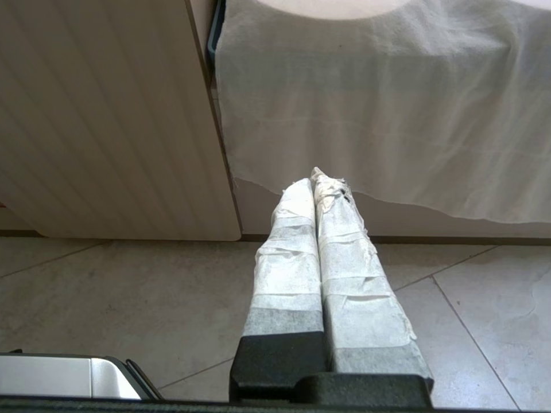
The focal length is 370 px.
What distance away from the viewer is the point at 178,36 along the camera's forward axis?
0.360 meters

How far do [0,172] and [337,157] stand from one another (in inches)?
20.03

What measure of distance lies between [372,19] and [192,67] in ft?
0.634

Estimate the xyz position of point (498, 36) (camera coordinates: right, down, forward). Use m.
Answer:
(0.236, -0.180, 0.382)

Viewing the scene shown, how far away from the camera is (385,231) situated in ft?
2.290

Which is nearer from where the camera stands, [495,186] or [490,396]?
[495,186]

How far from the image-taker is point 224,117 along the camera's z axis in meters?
0.460

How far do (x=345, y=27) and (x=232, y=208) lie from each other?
13.65 inches

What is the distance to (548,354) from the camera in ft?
2.057

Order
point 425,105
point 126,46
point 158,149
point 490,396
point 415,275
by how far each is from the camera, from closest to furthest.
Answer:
point 126,46, point 425,105, point 158,149, point 490,396, point 415,275

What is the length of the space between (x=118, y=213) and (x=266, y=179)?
289 millimetres

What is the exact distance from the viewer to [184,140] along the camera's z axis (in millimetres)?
486

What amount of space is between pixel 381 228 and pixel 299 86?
36.8 centimetres

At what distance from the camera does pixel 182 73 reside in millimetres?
397

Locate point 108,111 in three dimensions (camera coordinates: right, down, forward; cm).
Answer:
(-20.3, -11.5, 44.9)

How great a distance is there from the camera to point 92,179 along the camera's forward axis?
0.573 meters

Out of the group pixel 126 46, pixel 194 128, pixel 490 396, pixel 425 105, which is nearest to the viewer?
pixel 126 46

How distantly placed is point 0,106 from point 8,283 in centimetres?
45.9

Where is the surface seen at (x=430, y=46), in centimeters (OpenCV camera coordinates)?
(16.2, -16.9, 38.2)

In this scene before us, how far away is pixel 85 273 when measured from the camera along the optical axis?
2.465 feet

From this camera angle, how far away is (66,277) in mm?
749

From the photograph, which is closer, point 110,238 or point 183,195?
point 183,195

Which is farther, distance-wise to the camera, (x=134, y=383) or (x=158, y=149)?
(x=158, y=149)
